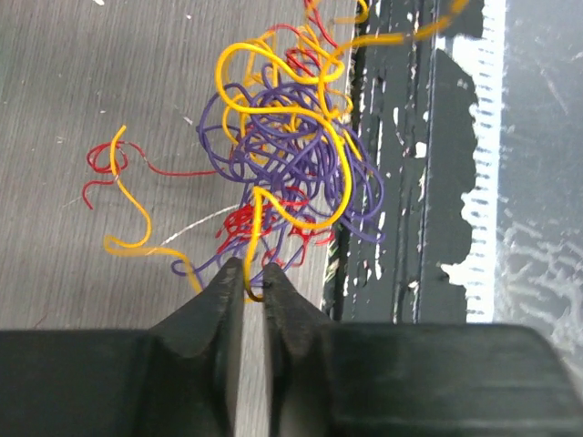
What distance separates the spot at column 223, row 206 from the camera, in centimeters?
Roughly 27.4 cm from the viewpoint.
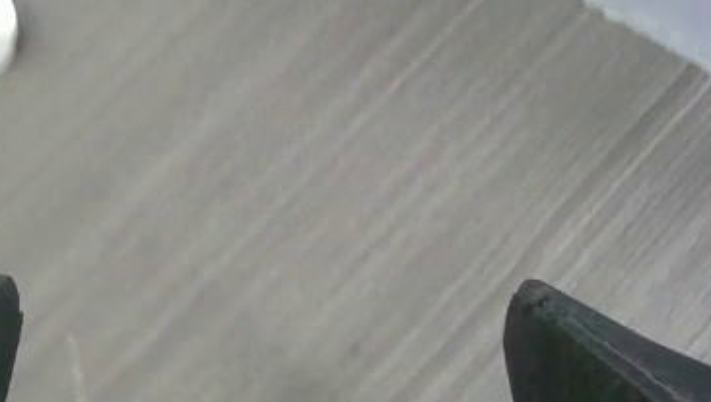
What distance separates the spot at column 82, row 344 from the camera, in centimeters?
Roughly 30.6 cm from the viewpoint.
